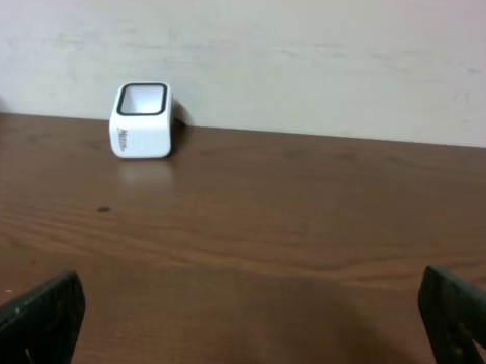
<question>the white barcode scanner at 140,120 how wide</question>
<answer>8.6 cm</answer>
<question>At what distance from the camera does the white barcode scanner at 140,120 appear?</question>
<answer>47.7 cm</answer>
